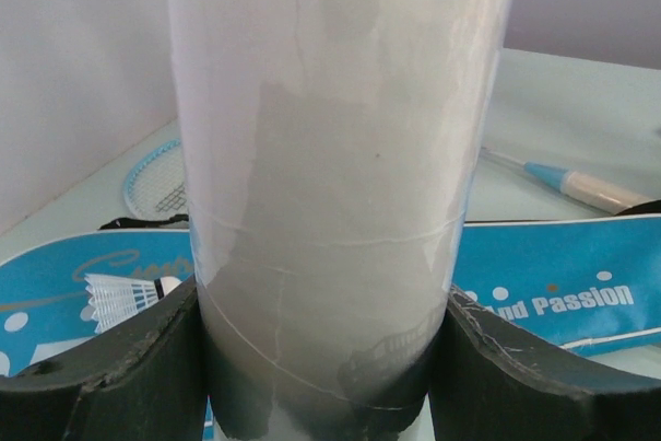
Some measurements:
If they were matching objects, which would take up fewer pixels in this wrist-camera shot, the white shuttlecock seen at (x=124, y=296) or the tube seen at (x=335, y=50)?
A) the white shuttlecock
B) the tube
A
Does moving the white shuttlecock seen at (x=124, y=296) a short way to the left in the image take it farther from the tube seen at (x=335, y=50)?
A) yes
B) no
A
Using screen coordinates where y increases downward, is the dy needed to move a cursor from the tube seen at (x=335, y=50) to the white shuttlecock seen at (x=124, y=296) positive or negative?
A) positive
B) negative
A
Seen from the camera, does reaching the white shuttlecock seen at (x=124, y=296) from its left put the hand between the tube seen at (x=335, y=50) and the white shuttlecock seen at (x=124, y=296)?
A) yes
B) no
B
